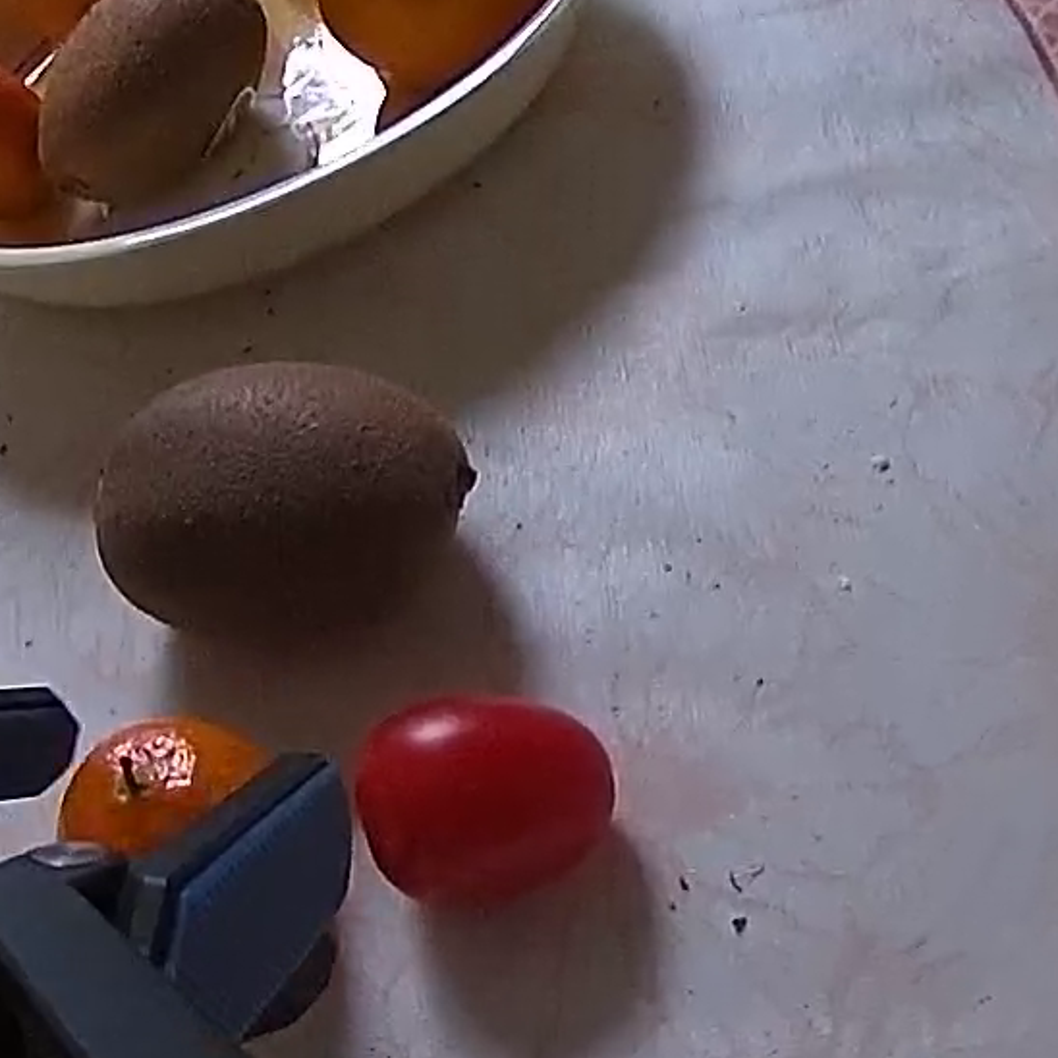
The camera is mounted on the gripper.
Seen from the reverse side of a transparent slide of this photo, which side of the kiwi at (269, 499) is the red tomato at (483, 796) on: left or right?
Left

Suppose the kiwi at (269, 499) is dragged straight away from the red tomato at (483, 796). Which way does it move in the camera's view, right or left?
Left

Turn the image a quarter turn anticlockwise: which of the red tomato at (483, 796) or the kiwi at (269, 499) is then nearer the right-hand edge?
The red tomato

